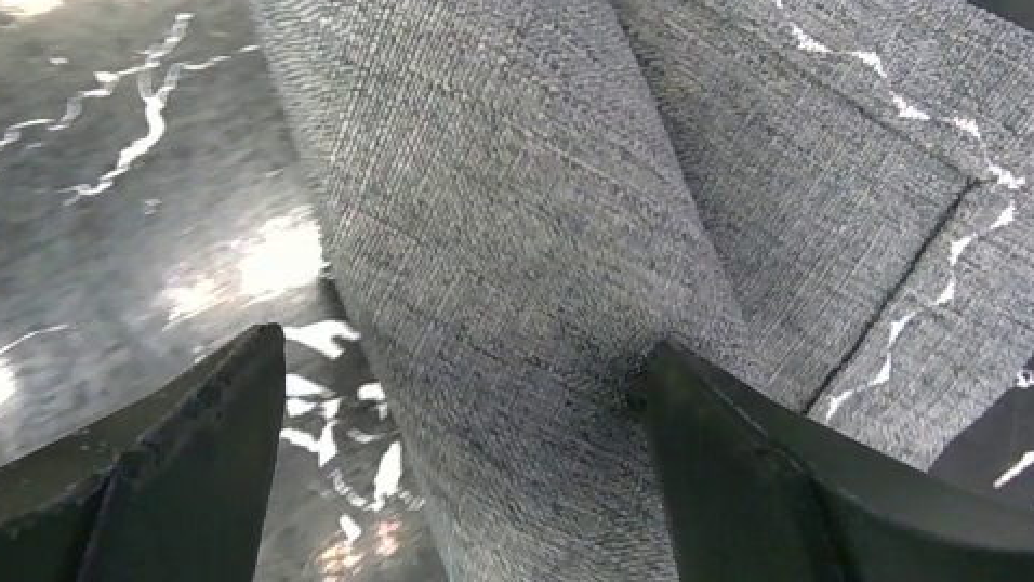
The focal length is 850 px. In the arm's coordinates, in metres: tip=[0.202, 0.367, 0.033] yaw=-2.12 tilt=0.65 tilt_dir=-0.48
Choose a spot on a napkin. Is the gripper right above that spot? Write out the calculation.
Napkin: pixel (479, 193)
Where the gripper would land: (455, 355)
Error right in the image ≈ 0.004 m
Error up in the image ≈ 0.030 m
Image right, in the arm's axes = (cos(yaw), sin(yaw)) = (cos(-2.12), sin(-2.12)) = (-0.522, -0.853)
Image up, in the arm's axes = (-sin(yaw), cos(yaw)) = (0.853, -0.522)
Move = error right * image right + error up * image up = 0.004 * (-0.522, -0.853) + 0.030 * (0.853, -0.522) = (0.024, -0.019) m
Target = tip + move = (0.202, 0.367) + (0.024, -0.019) = (0.226, 0.348) m
Distance to move = sqrt(0.024^2 + (-0.019)^2) = 0.031 m
Lined up (within 0.02 m)? 0.031 >= 0.02, so no
